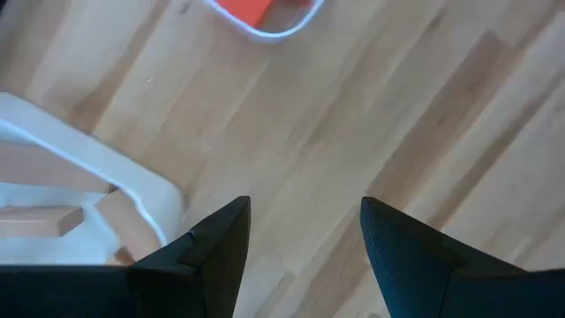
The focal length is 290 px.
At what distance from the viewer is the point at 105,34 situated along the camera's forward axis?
22.1 cm

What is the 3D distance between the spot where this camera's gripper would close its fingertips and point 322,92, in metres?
0.15

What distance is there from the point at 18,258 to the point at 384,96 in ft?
1.14

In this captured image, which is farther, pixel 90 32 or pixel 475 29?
pixel 475 29

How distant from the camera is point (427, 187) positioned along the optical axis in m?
0.27

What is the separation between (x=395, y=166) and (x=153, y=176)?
0.700 ft

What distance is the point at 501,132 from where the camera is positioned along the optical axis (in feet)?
0.86

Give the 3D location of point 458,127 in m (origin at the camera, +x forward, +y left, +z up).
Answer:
(0.257, -0.158, 0.031)

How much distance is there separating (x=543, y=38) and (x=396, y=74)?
133 mm

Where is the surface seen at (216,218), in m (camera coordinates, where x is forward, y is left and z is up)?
(0.084, 0.020, -0.017)

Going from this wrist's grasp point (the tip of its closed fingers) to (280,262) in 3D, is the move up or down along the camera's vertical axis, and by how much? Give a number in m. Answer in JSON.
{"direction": "down", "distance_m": 0.076}

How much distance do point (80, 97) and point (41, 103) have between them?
31 millimetres

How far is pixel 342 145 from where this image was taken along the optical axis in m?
0.25

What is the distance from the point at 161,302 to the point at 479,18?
305mm

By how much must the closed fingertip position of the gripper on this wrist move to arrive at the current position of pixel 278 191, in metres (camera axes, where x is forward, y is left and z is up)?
(0.147, 0.015, -0.007)

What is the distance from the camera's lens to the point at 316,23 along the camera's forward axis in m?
0.23

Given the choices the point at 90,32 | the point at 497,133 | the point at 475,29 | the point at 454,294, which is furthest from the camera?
the point at 497,133

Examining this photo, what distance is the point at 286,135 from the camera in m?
0.25

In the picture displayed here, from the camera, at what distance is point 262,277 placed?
0.27 m

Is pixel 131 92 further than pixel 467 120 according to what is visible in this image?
No

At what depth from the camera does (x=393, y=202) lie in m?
0.27

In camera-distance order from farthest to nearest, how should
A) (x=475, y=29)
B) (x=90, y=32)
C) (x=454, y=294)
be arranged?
(x=475, y=29) → (x=90, y=32) → (x=454, y=294)

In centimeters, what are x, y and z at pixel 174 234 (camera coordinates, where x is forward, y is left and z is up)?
(25.4, 9.8, -6.5)

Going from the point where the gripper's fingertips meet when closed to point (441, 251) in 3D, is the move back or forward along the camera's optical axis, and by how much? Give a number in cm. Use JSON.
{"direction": "back", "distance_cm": 4.3}

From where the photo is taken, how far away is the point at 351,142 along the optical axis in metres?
0.25

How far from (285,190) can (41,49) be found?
0.22 metres

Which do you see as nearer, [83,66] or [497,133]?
[83,66]
